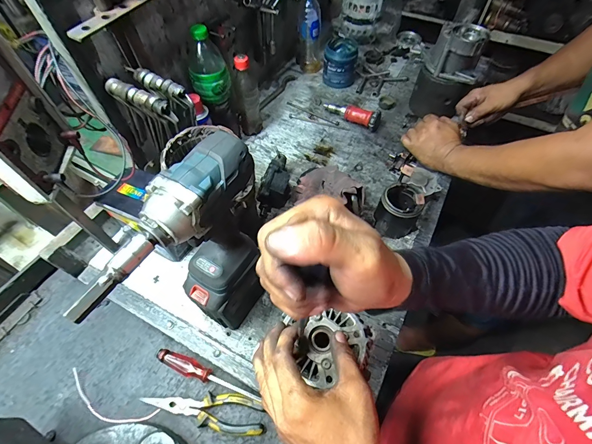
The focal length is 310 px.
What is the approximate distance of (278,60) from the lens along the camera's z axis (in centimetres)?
95.9

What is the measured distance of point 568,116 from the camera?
594 mm

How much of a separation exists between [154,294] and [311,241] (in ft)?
1.666

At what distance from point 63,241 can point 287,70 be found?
76.2 cm

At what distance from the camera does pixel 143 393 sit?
1.687 feet

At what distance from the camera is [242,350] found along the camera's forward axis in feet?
1.699

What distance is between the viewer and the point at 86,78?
0.459 meters

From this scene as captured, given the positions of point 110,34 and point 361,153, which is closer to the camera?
point 110,34

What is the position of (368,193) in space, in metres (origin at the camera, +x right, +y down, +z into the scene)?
(0.167, -0.066, 0.703)

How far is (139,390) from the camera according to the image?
51.8 centimetres

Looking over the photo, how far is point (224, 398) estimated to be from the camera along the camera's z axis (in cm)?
49.0

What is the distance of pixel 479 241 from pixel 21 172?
0.498 meters

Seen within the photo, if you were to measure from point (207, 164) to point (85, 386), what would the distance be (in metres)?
0.482

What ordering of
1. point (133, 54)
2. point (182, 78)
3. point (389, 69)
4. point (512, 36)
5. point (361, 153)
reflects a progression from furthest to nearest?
point (512, 36) > point (389, 69) > point (361, 153) > point (182, 78) > point (133, 54)

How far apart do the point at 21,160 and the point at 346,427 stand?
0.445 m

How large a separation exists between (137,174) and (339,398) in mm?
484

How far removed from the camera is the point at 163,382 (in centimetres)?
52.2

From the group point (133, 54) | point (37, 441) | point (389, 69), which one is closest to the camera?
point (37, 441)

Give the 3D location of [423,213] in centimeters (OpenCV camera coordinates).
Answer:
(27.8, -1.9, 67.1)

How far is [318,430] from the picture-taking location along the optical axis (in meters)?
0.263

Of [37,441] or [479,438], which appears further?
[37,441]

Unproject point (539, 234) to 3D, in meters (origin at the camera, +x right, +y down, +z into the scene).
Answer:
(0.244, 0.013, 0.307)
